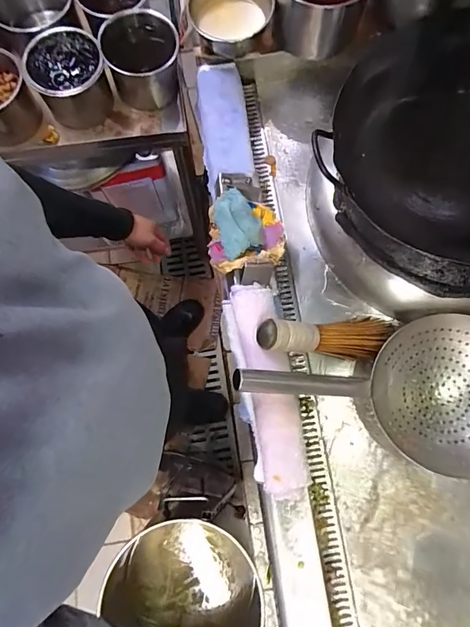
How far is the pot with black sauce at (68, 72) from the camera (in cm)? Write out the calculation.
Edges: (69, 27), (69, 129)
Real size across the view ≈ 21.4 cm
Apparent size = 129 - 27 = 102 px
Focal length ≈ 380 px
Distance from the camera = focal length · real size / apparent size = 380 · 21.4 / 102 = 79.7 cm
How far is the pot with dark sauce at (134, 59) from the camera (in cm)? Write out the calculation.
Edges: (139, 9), (140, 110)
Real size across the view ≈ 21.8 cm
Apparent size = √((140 - 139)² + (110 - 9)²) = 101 px
Distance from the camera = focal length · real size / apparent size = 380 · 21.8 / 101 = 82.0 cm
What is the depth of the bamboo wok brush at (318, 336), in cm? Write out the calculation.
Edges: (256, 330), (395, 330)
Real size across the view ≈ 23.9 cm
Apparent size = 395 - 256 = 139 px
Distance from the camera = focal length · real size / apparent size = 380 · 23.9 / 139 = 65.3 cm
